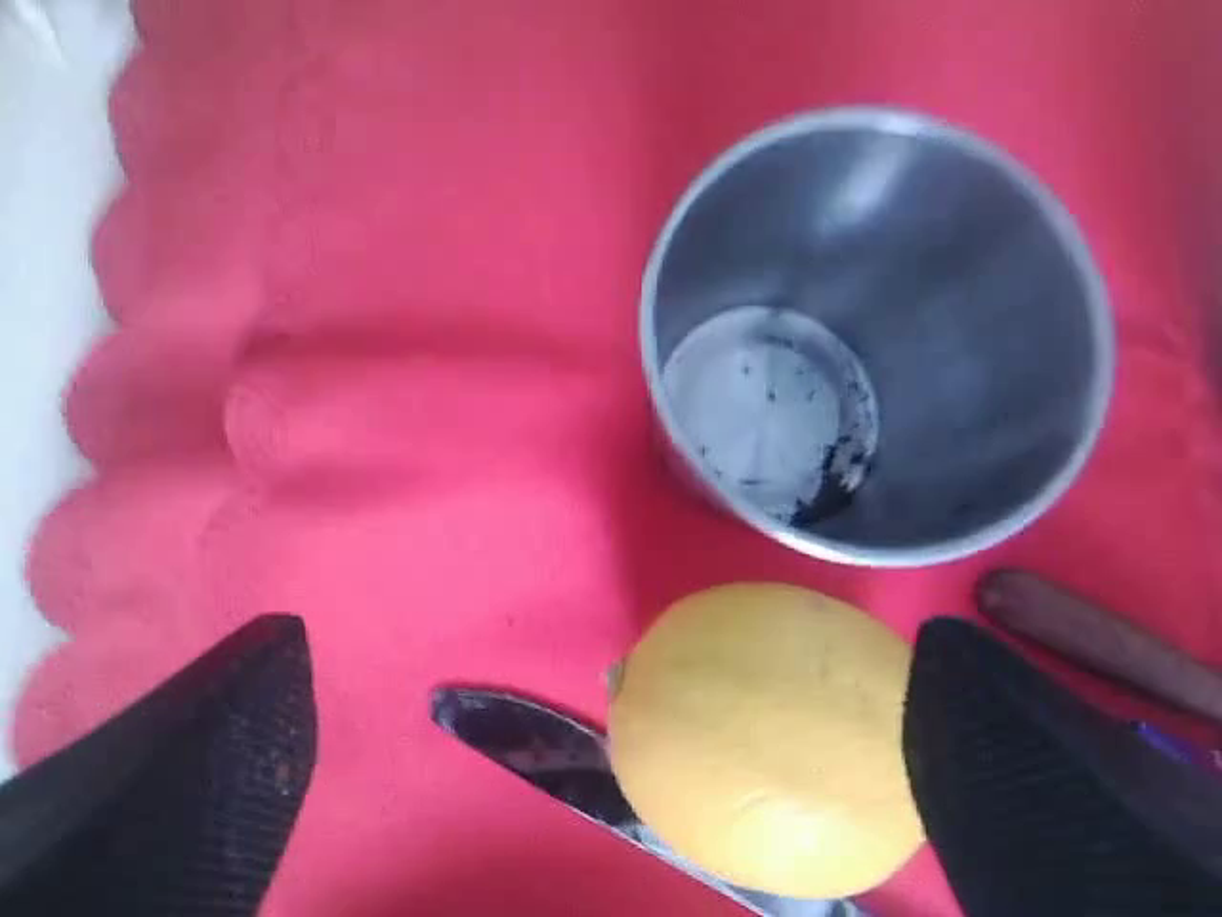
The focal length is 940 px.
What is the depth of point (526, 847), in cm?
20.6
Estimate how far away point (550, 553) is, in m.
0.217
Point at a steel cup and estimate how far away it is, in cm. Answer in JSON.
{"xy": [879, 325], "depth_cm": 21.7}
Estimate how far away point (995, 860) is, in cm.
9.7
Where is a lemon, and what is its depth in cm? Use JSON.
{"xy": [764, 736], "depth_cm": 16.5}
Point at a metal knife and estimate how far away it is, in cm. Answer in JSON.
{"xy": [526, 736], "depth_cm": 20.9}
